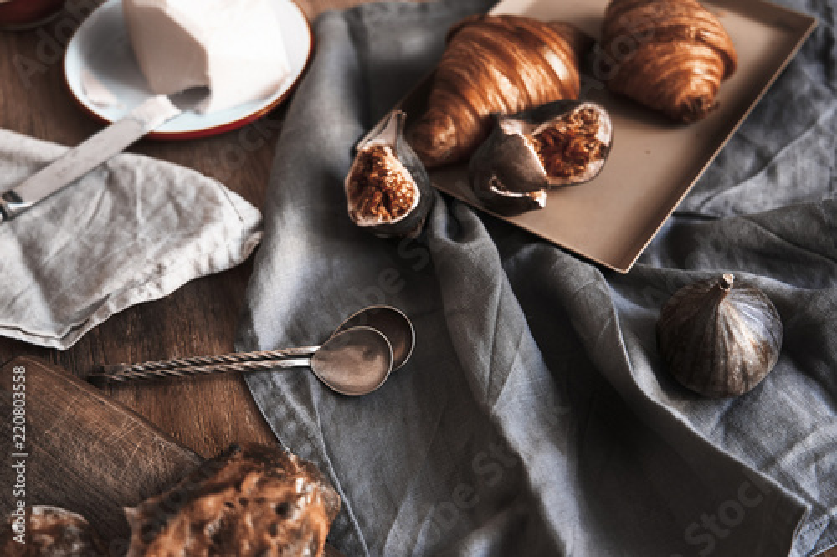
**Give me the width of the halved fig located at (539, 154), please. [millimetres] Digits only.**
36

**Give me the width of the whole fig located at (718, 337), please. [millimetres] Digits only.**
49

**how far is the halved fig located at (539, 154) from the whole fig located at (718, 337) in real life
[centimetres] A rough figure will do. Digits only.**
13

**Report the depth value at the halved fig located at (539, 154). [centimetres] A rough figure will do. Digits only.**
57

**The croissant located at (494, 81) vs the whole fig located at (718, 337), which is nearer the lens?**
whole fig

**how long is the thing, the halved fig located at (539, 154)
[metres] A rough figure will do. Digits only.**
0.07

